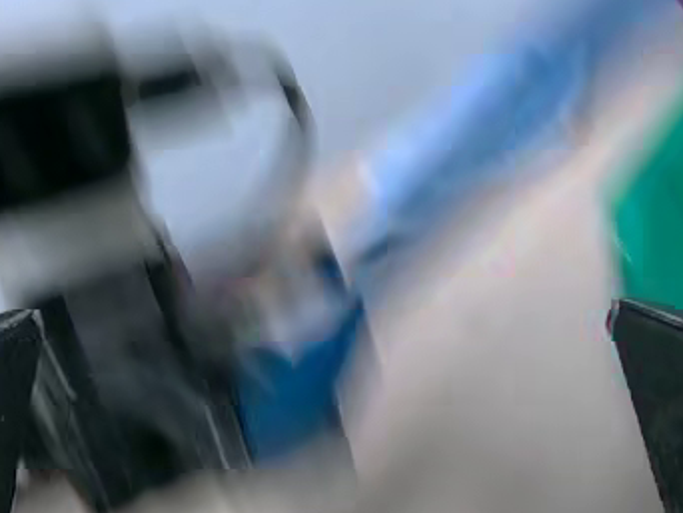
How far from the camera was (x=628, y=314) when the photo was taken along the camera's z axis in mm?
102

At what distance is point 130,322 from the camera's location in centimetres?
18.7

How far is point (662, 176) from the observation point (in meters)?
0.233

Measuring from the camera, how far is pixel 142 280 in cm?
18.9

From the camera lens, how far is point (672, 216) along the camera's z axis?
0.764ft

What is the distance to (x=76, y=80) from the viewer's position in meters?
0.171

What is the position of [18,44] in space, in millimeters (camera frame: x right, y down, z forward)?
(-71, -46, 165)

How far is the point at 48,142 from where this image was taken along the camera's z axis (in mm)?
172

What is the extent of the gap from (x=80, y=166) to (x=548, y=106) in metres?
0.434

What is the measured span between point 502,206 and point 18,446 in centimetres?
42.3

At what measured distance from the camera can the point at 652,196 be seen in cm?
22.8

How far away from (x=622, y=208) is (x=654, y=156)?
2.1 cm

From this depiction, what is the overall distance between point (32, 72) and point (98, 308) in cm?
5.8

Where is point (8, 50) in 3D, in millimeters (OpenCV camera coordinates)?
(-72, -45, 164)

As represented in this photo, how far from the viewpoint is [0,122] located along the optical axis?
0.165 meters

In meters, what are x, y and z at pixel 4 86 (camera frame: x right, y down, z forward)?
(-0.073, -0.037, 0.163)
